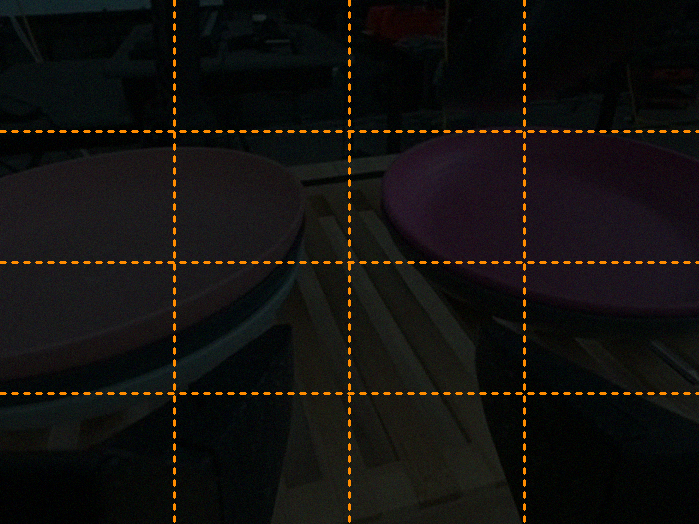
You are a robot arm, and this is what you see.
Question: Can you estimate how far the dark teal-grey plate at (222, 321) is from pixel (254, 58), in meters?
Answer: About 0.870 m.

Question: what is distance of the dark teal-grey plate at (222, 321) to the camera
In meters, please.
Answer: About 0.180 m.

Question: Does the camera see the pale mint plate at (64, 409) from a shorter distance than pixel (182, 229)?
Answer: Yes.

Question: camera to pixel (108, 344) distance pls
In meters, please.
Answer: About 0.154 m.

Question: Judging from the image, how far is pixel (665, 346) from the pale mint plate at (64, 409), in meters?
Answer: About 0.237 m.

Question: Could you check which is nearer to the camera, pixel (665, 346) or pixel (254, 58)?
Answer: Pixel (665, 346).

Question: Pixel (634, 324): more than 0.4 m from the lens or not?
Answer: No.

